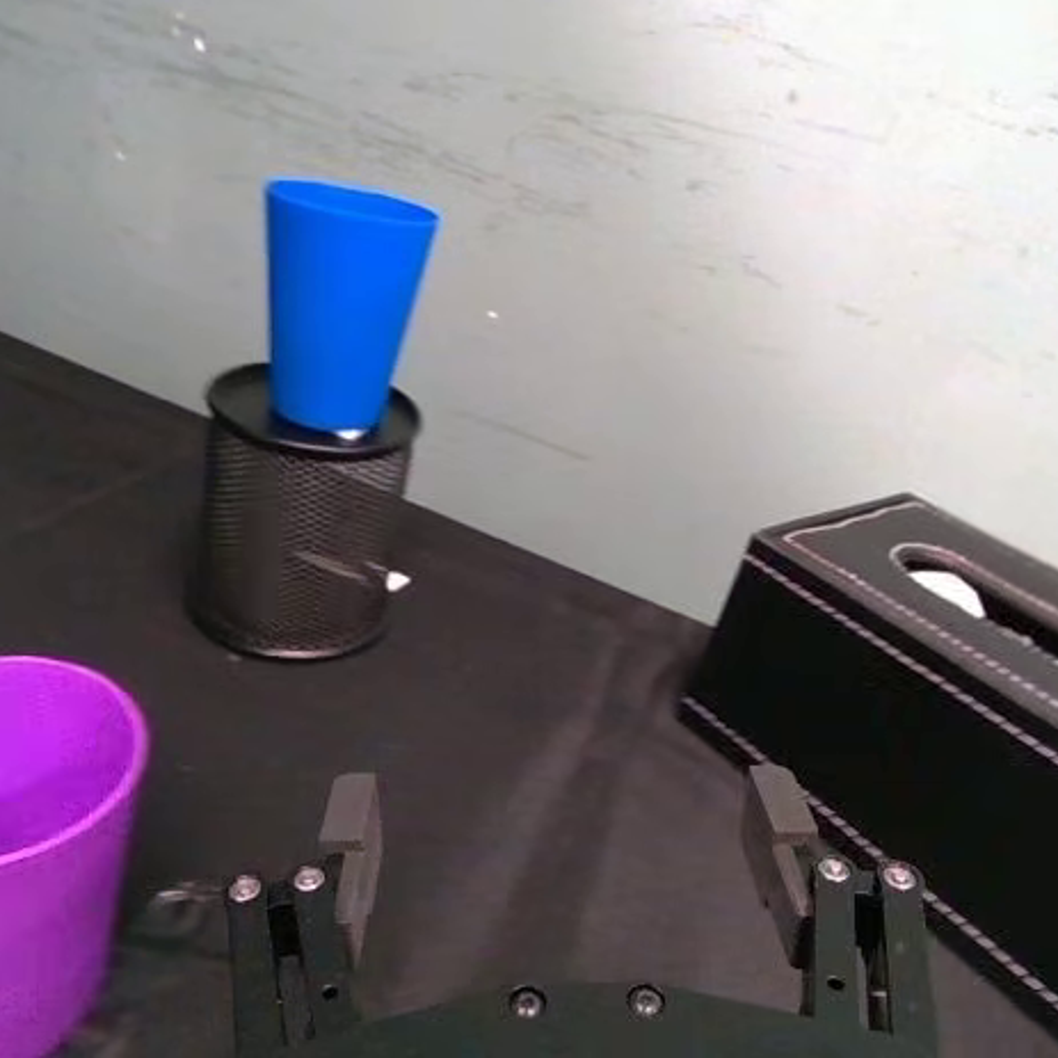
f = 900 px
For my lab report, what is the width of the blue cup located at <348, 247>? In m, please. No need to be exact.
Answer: 0.05
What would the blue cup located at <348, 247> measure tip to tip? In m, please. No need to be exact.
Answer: 0.10
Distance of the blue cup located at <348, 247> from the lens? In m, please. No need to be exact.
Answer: 0.30
